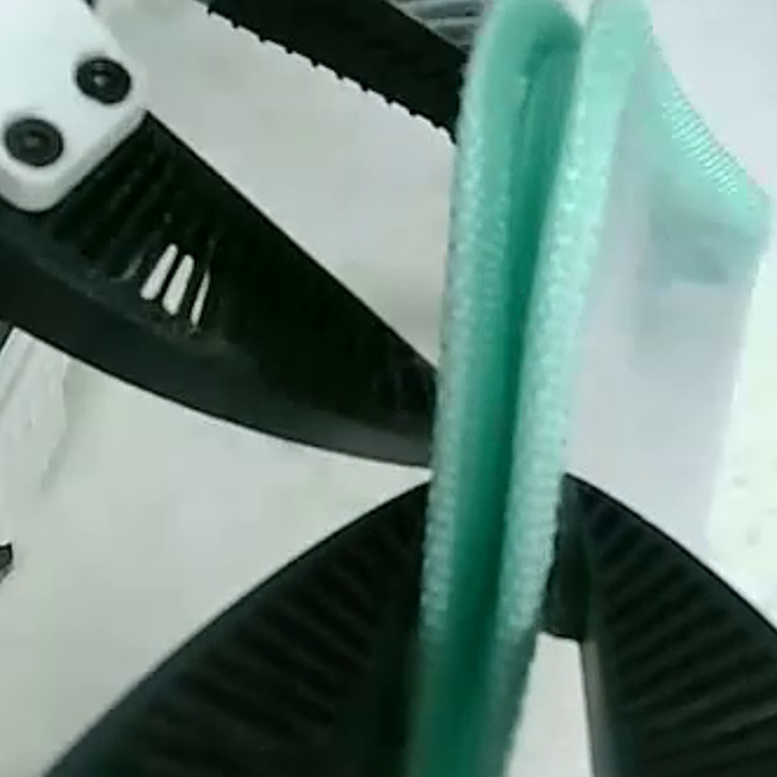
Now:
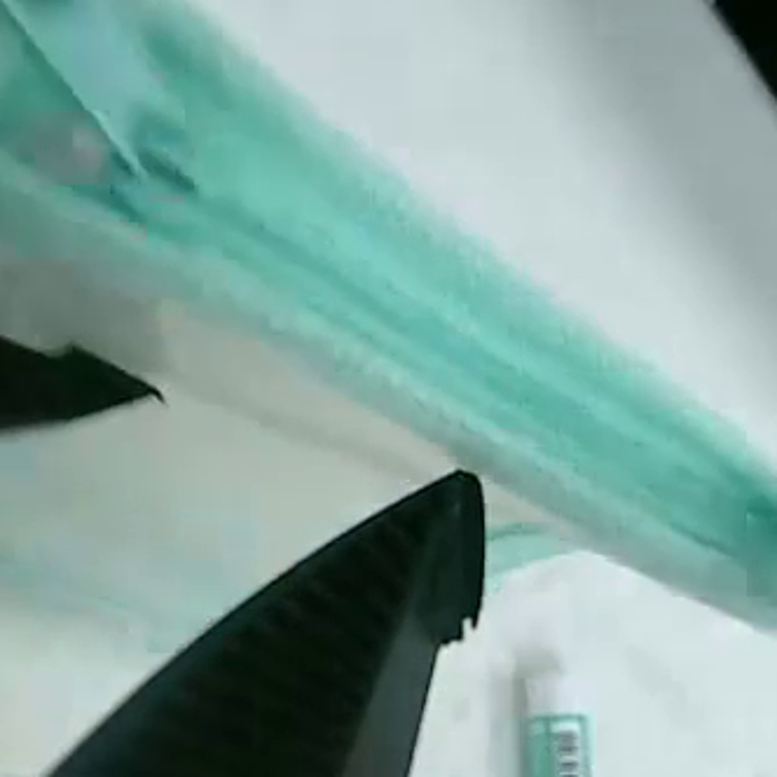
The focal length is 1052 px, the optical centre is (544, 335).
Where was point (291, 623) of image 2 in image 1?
on the gripper
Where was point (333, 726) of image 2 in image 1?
on the gripper
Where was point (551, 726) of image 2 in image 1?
out of view
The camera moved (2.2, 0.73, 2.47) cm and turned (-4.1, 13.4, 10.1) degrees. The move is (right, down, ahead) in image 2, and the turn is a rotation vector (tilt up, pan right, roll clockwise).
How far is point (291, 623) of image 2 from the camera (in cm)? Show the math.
In image 1: it moves with the camera, so can't triangulate
Depth ≈ 10.2 cm
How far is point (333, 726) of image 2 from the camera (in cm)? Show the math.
In image 1: it moves with the camera, so can't triangulate
Depth ≈ 8.9 cm
